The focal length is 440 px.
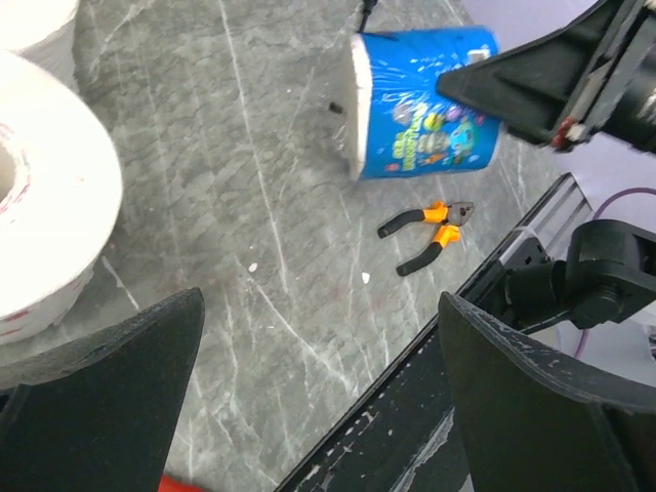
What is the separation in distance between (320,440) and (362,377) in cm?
5.9

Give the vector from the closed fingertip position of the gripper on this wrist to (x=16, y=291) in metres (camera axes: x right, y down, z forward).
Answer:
(-0.105, -0.003, 0.004)

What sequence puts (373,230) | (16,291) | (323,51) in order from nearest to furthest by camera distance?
1. (16,291)
2. (373,230)
3. (323,51)

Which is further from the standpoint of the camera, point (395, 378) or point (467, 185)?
point (467, 185)

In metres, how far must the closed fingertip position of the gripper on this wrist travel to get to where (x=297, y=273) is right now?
0.206

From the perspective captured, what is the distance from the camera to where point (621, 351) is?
0.609m

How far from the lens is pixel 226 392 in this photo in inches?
11.71

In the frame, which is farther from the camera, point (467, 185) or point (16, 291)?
point (467, 185)

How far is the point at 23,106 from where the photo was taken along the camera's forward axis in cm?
17.0

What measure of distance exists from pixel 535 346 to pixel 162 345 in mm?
90

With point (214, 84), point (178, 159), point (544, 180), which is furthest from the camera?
point (544, 180)

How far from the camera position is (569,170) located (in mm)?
674

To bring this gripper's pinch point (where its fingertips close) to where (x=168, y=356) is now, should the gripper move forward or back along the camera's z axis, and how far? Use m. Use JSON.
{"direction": "back", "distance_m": 0.031}

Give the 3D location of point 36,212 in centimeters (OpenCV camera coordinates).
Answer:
(-10.7, -1.2, 16.3)

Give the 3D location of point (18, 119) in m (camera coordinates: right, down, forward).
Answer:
(-0.117, -0.048, 0.168)

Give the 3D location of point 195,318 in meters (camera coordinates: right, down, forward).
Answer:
(-0.042, 0.023, 0.141)

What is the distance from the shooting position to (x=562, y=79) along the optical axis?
0.270 metres

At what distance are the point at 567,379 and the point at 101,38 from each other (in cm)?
36.1

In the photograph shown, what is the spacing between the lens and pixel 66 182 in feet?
0.562

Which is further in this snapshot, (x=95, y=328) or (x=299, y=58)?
(x=299, y=58)

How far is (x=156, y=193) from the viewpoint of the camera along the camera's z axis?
309 mm

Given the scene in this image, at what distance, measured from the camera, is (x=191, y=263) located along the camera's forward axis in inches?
12.17

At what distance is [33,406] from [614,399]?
0.086m

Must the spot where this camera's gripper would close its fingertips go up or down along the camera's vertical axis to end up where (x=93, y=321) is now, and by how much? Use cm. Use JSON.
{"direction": "down", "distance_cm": 2.7}

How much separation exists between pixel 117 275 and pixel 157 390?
19.3cm

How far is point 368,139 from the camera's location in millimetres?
304

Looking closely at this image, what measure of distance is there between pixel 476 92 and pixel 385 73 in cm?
6.0
